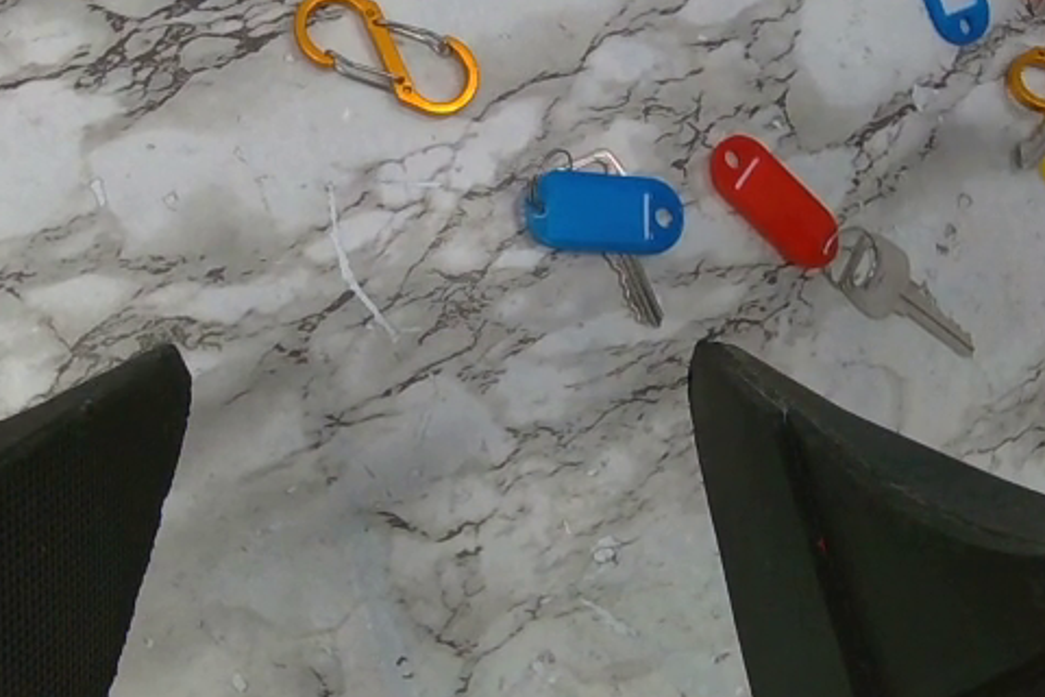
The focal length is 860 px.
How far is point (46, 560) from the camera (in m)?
0.10
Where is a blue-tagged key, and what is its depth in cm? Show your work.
Position in the image: (582, 212)
Endpoints: (601, 253), (606, 175)
Span in pixels = √((606 - 601)² + (253 - 175)²) = 78 px
Actual span ≈ 2.2 cm
Depth = focal length × actual span / span in pixels = 860 × 2.2 / 78 = 24.3 cm
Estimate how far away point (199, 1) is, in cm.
22.1
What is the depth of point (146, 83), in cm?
21.5
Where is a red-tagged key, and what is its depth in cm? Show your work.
Position in the image: (750, 179)
Endpoints: (718, 145), (832, 259)
Span in pixels = √((832 - 718)² + (259 - 145)²) = 161 px
Actual span ≈ 4.9 cm
Depth = focal length × actual span / span in pixels = 860 × 4.9 / 161 = 26.2 cm
